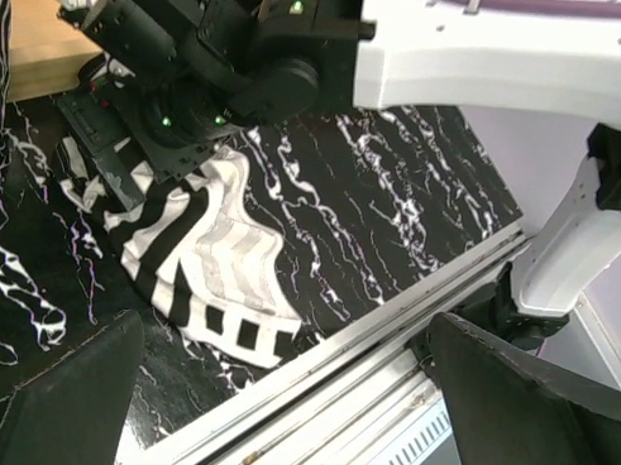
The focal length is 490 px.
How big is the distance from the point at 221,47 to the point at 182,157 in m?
0.138

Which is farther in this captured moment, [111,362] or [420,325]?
[420,325]

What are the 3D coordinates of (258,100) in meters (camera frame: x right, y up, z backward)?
(-0.030, 0.076, -0.291)

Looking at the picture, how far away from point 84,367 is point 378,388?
0.486m

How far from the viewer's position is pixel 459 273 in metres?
0.702

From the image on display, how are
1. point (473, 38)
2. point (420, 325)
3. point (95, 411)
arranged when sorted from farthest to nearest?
point (420, 325), point (473, 38), point (95, 411)

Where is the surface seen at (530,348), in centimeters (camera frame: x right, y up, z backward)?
(25.1, -13.2, -55.9)

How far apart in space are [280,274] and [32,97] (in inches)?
12.08

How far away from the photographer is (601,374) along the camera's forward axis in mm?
775

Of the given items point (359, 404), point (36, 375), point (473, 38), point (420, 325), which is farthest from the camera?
point (420, 325)

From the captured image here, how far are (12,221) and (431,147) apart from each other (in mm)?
591

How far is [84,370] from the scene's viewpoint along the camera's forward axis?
0.348 ft

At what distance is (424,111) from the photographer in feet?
2.668

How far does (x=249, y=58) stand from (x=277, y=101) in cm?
2.8

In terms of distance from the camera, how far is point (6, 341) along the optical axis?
386 millimetres

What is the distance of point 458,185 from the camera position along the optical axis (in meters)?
0.781

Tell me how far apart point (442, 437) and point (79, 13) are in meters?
0.552

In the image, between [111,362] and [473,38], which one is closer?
[111,362]

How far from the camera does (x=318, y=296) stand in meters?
0.560

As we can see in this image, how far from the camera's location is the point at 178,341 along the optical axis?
45.8 centimetres

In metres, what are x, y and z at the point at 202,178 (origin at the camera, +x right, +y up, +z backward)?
(-0.108, 0.053, -0.495)

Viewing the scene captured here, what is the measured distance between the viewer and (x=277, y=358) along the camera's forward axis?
0.504 metres

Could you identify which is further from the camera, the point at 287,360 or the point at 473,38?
the point at 287,360
